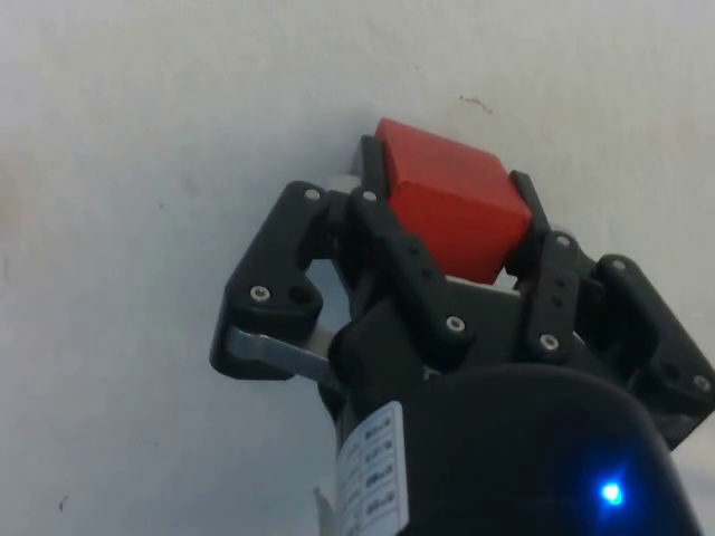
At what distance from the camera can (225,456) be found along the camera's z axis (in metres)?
0.41

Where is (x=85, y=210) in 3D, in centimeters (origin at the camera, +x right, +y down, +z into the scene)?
(-12.3, -3.1, 30.8)

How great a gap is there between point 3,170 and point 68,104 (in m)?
0.04

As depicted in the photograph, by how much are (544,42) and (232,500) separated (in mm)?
319

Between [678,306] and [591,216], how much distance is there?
84 millimetres

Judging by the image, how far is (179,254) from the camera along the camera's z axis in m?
0.33

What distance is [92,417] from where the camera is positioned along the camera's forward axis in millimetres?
380

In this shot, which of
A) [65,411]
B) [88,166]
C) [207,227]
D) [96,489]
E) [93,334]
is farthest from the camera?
[96,489]

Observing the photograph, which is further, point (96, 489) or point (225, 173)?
point (96, 489)

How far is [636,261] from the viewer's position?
0.35 metres

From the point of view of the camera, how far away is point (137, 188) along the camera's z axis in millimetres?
304

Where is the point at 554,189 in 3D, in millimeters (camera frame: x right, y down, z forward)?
(93, -43, 324)

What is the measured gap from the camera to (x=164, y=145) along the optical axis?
29.4cm

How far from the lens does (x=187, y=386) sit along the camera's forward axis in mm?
373

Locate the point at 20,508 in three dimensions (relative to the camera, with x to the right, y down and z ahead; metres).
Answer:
(-0.206, 0.139, 0.417)

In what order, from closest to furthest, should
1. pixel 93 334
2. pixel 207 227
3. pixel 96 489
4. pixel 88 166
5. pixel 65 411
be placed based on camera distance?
pixel 88 166 → pixel 207 227 → pixel 93 334 → pixel 65 411 → pixel 96 489

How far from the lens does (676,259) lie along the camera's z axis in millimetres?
354

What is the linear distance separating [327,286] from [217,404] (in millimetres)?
98

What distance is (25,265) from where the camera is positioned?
32.1 centimetres

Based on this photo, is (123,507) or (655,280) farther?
(123,507)

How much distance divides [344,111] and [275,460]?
22.2 cm

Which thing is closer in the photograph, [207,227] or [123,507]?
[207,227]

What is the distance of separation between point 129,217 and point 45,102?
0.06 m
